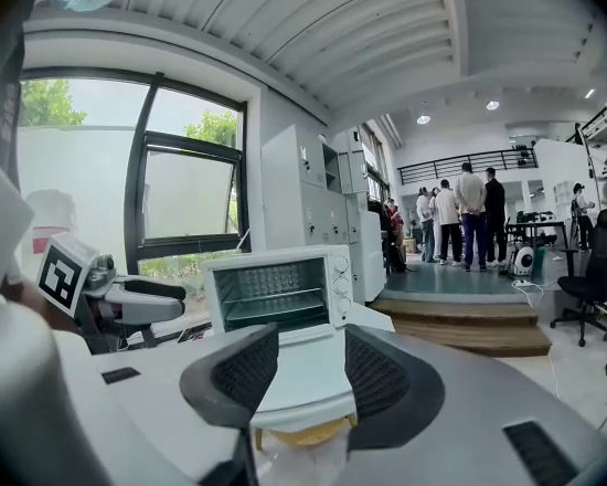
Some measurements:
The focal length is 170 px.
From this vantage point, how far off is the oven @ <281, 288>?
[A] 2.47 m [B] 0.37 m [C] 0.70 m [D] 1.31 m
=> [C]
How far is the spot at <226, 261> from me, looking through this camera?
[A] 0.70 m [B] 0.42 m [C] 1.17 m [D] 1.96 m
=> [B]
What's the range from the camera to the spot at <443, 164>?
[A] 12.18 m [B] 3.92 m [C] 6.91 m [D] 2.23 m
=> [B]
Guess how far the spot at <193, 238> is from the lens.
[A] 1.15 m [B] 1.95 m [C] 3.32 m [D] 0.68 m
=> [A]
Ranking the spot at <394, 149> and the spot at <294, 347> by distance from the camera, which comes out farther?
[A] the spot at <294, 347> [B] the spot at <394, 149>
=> [B]
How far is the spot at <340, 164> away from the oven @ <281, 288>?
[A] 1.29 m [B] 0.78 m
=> [A]
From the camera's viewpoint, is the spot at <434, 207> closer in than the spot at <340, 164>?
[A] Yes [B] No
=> [B]
